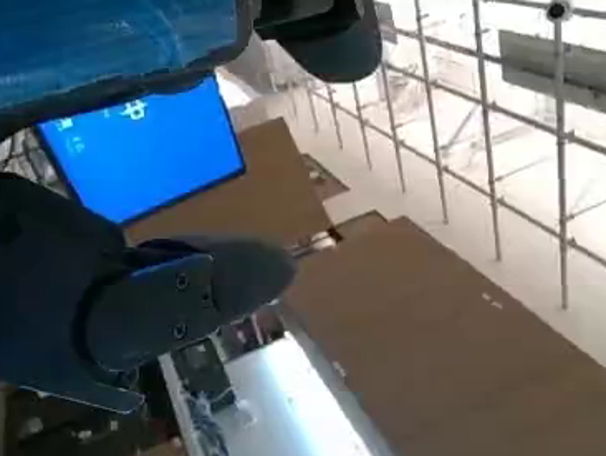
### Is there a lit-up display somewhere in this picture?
Yes, a display is glowing bright blue on the left side.

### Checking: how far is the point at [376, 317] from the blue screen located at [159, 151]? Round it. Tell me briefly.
About 2.2 metres, straight-line.

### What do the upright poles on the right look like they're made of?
Metal, by the look of them.

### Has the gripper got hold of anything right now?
Nothing that I can see.

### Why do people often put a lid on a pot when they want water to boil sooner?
The lid traps heat and steam, so the water warms up faster.

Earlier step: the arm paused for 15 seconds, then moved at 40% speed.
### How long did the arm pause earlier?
15 seconds

